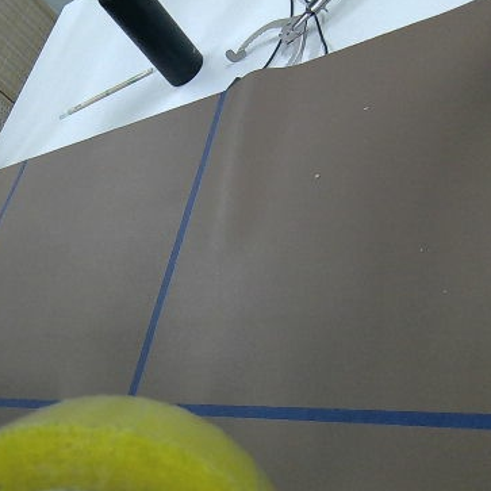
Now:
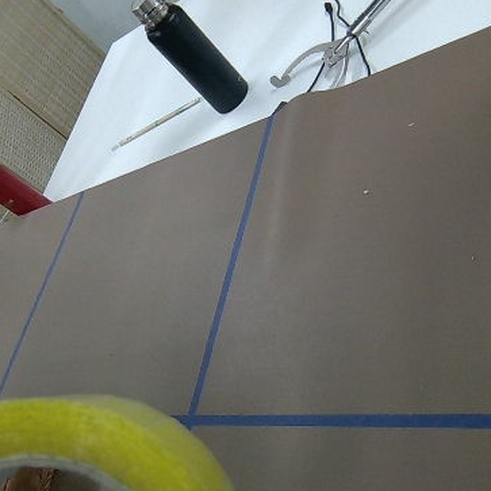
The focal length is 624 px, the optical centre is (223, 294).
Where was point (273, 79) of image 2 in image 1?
[229, 53]
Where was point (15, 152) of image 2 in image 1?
out of view
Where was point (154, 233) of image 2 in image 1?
[99, 208]
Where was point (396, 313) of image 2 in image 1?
[343, 303]
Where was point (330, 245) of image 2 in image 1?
[279, 230]
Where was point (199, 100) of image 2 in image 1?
[152, 71]
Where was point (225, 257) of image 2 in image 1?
[171, 238]
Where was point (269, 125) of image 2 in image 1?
[222, 100]
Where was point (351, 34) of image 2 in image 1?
[309, 11]
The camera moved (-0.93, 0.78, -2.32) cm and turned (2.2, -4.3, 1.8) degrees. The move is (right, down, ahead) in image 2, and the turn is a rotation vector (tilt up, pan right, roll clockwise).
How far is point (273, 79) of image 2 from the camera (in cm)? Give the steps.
Match in image 1: (229, 53)
Lens distortion: small
With the camera's turn undone = (229, 53) rotated by (-2.2, 4.3, -1.8) degrees = (268, 79)
Disparity in x = 268 − 273 = -5 px, too small to triangulate
Estimated depth ≈ 100.5 cm
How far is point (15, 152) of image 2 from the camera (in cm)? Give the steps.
Match in image 1: out of view, so can't triangulate
Estimated depth ≈ 189.5 cm
